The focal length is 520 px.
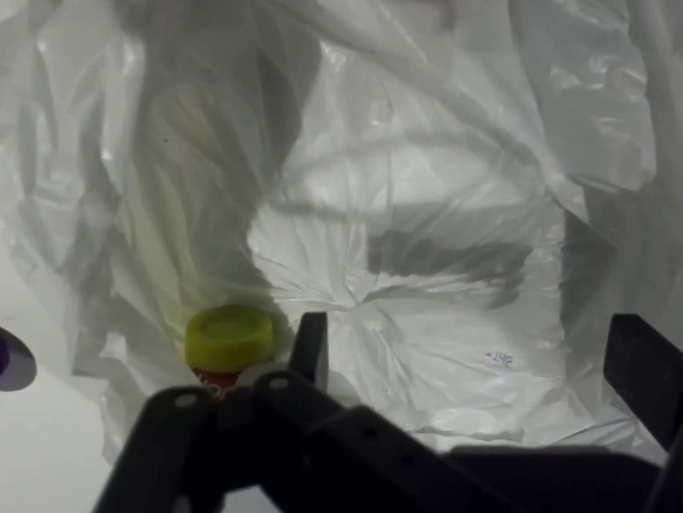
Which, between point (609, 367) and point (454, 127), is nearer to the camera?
point (609, 367)

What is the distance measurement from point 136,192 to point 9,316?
10.5 cm

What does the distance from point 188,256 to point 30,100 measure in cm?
12.8

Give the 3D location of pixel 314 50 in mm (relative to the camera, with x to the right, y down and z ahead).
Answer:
(-10, -74, 190)

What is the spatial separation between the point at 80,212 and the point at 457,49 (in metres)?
0.129

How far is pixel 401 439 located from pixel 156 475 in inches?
1.64

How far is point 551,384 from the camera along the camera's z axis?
0.253m

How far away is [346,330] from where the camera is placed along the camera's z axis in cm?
25.1

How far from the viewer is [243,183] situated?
8.74 inches

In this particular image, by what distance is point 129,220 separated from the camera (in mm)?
236

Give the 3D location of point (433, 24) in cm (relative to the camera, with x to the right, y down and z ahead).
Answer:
(3.1, -7.8, 17.5)

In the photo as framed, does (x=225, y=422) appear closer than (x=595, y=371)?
Yes

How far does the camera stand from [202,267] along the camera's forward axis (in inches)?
9.57

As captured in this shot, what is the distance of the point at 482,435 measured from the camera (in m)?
0.273

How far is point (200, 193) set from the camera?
0.227m

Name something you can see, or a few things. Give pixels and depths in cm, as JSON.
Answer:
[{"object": "translucent white plastic bag", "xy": [84, 185], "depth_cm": 11.8}]

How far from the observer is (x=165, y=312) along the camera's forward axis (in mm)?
254

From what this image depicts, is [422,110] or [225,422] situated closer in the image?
[225,422]
